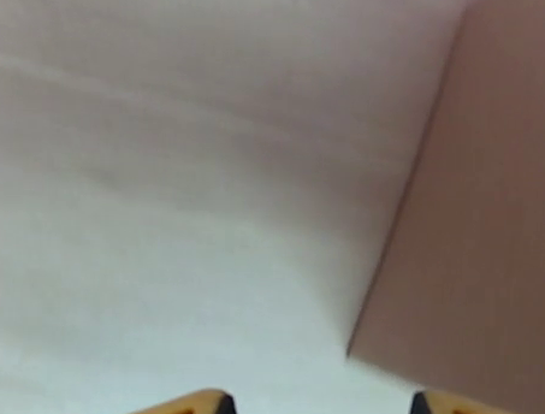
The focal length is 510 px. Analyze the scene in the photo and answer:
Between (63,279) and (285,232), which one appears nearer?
(63,279)

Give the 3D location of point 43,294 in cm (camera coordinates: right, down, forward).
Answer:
(-10.4, 4.1, 20.9)

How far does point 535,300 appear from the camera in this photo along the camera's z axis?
15.1 centimetres

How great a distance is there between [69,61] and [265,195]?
115 mm

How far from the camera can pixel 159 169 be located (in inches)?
8.99

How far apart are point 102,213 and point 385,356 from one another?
0.142 m

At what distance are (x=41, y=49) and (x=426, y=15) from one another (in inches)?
8.59

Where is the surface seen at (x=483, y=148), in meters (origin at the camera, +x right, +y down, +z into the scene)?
(0.093, -0.025, 0.210)

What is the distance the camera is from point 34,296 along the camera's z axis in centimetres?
20.8

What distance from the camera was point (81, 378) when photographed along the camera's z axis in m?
0.211

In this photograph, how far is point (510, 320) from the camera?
6.24 inches

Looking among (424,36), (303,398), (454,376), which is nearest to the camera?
(454,376)

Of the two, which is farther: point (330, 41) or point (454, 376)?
point (330, 41)

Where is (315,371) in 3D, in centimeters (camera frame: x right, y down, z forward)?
(2.0, 8.2, 24.4)

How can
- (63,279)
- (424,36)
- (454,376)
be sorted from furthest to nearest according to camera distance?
(424,36), (63,279), (454,376)

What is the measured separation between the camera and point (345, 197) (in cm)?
25.5

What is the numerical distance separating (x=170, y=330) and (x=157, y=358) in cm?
1.5

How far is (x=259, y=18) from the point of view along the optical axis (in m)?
0.247

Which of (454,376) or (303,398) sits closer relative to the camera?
(454,376)

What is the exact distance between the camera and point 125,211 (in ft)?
0.731

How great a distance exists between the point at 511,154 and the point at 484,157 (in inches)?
0.77

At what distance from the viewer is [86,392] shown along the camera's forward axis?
21.1 centimetres

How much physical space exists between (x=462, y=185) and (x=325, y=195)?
0.068 m
